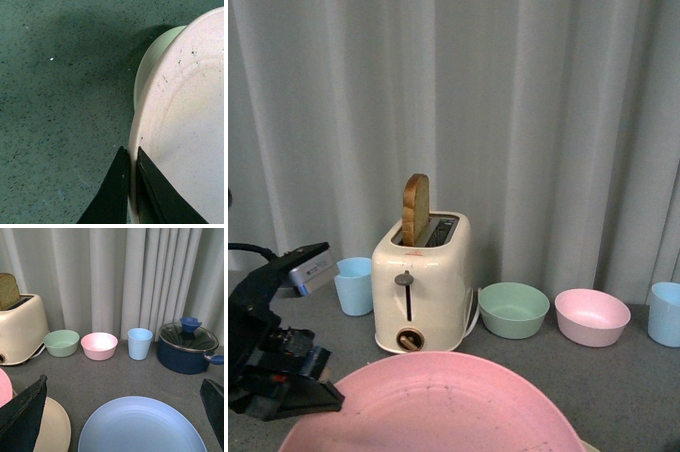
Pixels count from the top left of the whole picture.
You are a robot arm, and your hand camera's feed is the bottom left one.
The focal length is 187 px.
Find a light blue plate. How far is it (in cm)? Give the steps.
Pixel: (141, 426)
Edges: (85, 424), (191, 424)
Size in pixels = 191 − 85 = 106 px
True size ≈ 20.8 cm
Depth = focal length × true size ÷ size in pixels = 187 × 20.8 ÷ 106 = 36.7 cm
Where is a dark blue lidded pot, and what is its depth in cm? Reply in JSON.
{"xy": [187, 347], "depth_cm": 49.3}
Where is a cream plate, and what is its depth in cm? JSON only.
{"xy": [53, 428], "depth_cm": 36.6}
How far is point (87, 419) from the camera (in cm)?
40.3
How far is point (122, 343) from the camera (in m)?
0.67
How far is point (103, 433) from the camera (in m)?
0.37
